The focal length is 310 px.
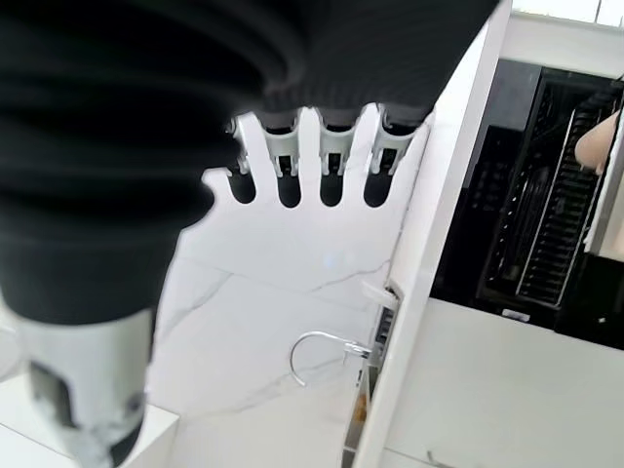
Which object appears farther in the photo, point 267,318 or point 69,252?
point 267,318

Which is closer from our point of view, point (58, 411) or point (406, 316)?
point (58, 411)

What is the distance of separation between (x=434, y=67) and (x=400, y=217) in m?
0.803

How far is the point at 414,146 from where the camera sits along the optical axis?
819mm

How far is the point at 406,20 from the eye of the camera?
0.210 feet

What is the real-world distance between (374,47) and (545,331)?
0.648m

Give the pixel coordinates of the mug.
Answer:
(597, 141)

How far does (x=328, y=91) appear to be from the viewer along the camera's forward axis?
3.16 inches

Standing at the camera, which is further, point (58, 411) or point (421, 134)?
point (421, 134)

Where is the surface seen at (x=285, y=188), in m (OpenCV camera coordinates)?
(-0.007, -0.035, 0.176)

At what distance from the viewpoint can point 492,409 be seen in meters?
0.556

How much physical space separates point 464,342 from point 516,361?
0.090 metres

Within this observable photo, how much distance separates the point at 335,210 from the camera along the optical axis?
0.872 metres

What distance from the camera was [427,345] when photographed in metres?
0.566

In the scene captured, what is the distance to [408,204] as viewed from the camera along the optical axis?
83.3 centimetres

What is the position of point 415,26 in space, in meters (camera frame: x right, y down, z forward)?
(0.025, -0.047, 0.066)

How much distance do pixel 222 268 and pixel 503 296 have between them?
70.9cm

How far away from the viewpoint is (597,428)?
52.2cm
